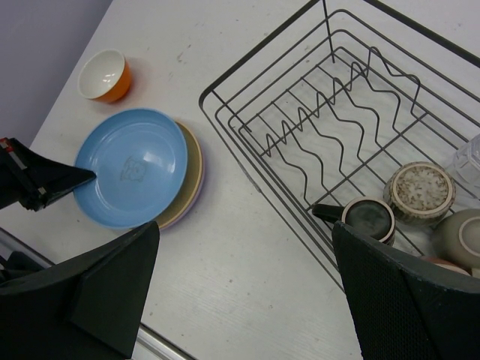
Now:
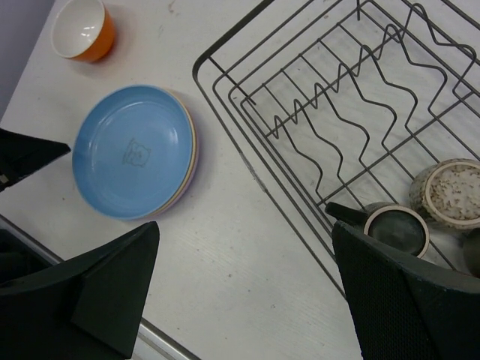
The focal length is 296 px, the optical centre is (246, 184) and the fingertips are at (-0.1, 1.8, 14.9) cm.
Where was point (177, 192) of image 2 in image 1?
[180, 206]
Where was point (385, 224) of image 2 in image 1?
[359, 212]
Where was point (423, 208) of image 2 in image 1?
[393, 204]
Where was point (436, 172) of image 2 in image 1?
[400, 173]
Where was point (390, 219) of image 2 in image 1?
[362, 207]
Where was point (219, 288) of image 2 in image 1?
[220, 293]
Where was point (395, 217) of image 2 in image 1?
[367, 205]
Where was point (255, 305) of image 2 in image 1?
[254, 307]
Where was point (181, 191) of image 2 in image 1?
[186, 208]
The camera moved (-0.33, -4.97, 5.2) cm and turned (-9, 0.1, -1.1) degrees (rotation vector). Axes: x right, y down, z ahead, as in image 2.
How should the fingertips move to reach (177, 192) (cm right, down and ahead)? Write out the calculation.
In image 1: (180, 206)
Lens distortion: small
Corrected for the turn = (180, 206) rotated by (9, -0.1, 1.1) degrees = (179, 158)
Disparity in y = 158 - 192 = -34 px
Pixels from centre = 158 - 184 = -26 px
Depth = (focal length · move down - pixels from centre · move ahead) / disparity = (296 · (-4.97) - (-26) · 5.2) / (-34) = (-1471.12 - (-135.2)) / (-34) = -1335.92 / (-34) = 39.3 cm
Right of the camera = (x - centre x) · depth / focal length = (177 - 246) · 39.3 / 296 = -9.2 cm
Down from the camera = (y - centre y) · depth / focal length = (192 - 184) · 39.3 / 296 = 1.1 cm
Offset = (right, down, depth) - fingertips = (-9.2, 1.1, 39.3) - (-0.1, 1.8, 14.9) = (-9.1, -0.7, 24.4) cm
Between the fingers? no
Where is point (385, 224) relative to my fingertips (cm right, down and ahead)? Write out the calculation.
In image 1: (359, 212)
Lens distortion: small
Corrected for the turn = (359, 212) rotated by (9, -0.1, 1.1) degrees = (358, 168)
Disparity in y = 168 - 224 = -56 px
Pixels from centre = 168 - 184 = -16 px
Depth = (focal length · move down - pixels from centre · move ahead) / disparity = (296 · (-4.97) - (-16) · 5.2) / (-56) = (-1471.12 - (-83.2)) / (-56) = -1387.92 / (-56) = 24.8 cm
Right of the camera ≈ 11.8 cm
Down from the camera ≈ 3.4 cm
Offset = (right, down, depth) - fingertips = (11.8, 3.4, 24.8) - (-0.1, 1.8, 14.9) = (11.9, 1.6, 9.9) cm
Between the fingers? no
